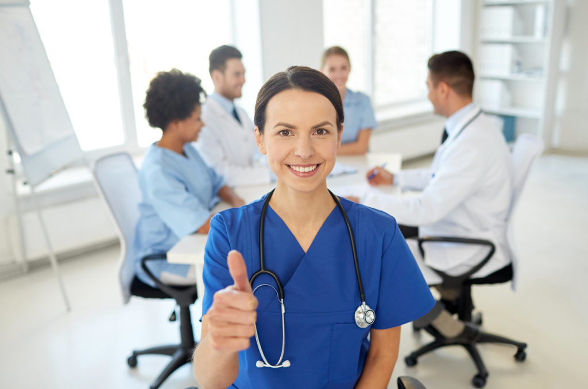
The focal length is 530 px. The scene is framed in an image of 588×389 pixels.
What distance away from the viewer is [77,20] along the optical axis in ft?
12.1

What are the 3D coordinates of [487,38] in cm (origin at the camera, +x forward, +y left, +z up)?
(590, -216, 174)

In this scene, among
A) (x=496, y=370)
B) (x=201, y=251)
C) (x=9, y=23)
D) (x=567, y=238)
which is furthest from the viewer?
(x=567, y=238)

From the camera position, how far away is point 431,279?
2.16 meters

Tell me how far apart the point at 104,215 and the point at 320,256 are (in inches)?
111

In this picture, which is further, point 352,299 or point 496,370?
point 496,370

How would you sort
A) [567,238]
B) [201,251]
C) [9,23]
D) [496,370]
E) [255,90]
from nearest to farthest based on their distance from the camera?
1. [201,251]
2. [496,370]
3. [9,23]
4. [567,238]
5. [255,90]

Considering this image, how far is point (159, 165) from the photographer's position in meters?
2.06

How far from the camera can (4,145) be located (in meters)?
3.23

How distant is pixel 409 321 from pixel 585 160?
204 inches

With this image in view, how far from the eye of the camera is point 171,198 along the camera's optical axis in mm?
2043

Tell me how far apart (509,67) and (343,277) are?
5340mm

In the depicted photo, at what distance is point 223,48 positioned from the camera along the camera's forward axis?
283 cm

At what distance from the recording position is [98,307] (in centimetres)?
298

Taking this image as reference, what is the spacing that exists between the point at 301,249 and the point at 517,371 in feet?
5.15

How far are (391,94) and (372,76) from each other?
44 centimetres

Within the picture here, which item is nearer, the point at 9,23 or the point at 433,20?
the point at 9,23

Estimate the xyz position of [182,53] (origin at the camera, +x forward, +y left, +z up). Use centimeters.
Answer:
(426, 89, 114)

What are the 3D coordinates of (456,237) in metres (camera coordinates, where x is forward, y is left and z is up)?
(2.10, -0.64, -0.17)

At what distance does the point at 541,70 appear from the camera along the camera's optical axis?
18.8 feet

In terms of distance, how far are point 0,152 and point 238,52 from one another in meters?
1.61

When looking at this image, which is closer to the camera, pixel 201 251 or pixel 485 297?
pixel 201 251

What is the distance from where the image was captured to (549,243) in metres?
3.59
